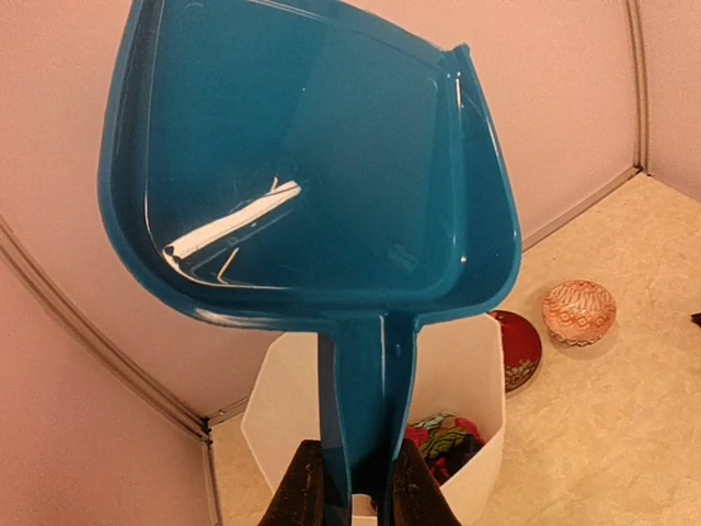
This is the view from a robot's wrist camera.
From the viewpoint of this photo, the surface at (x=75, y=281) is forty-eight centimetres away.
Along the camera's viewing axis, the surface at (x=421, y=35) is forty-eight centimetres out.
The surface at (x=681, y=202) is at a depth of sixty-one centimetres.
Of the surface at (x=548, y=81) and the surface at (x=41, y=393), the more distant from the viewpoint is the surface at (x=548, y=81).
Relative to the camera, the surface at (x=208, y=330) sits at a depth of sixty-one centimetres.
